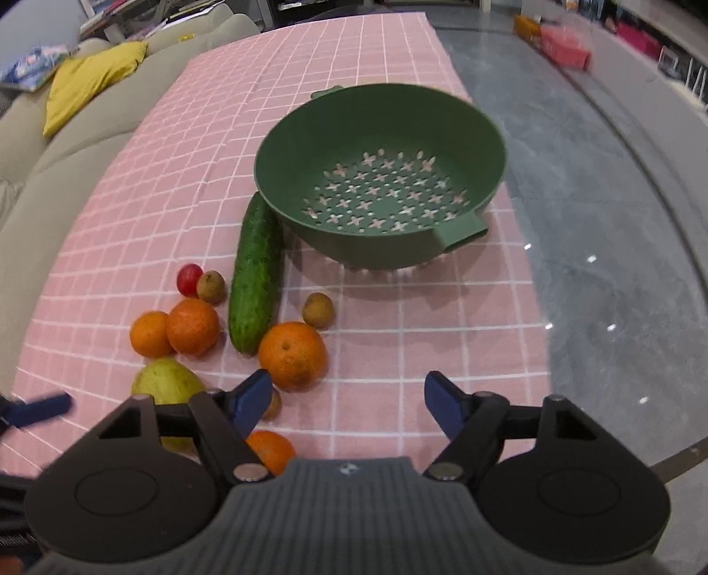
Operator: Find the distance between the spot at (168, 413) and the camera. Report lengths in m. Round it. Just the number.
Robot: 0.08
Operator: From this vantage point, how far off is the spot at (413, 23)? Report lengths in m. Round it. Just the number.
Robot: 0.58
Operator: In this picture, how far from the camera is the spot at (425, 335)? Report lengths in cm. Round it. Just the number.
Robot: 24
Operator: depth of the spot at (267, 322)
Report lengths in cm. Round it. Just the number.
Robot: 25
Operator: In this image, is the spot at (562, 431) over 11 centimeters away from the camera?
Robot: no
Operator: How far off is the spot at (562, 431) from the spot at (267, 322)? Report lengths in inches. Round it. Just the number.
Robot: 8
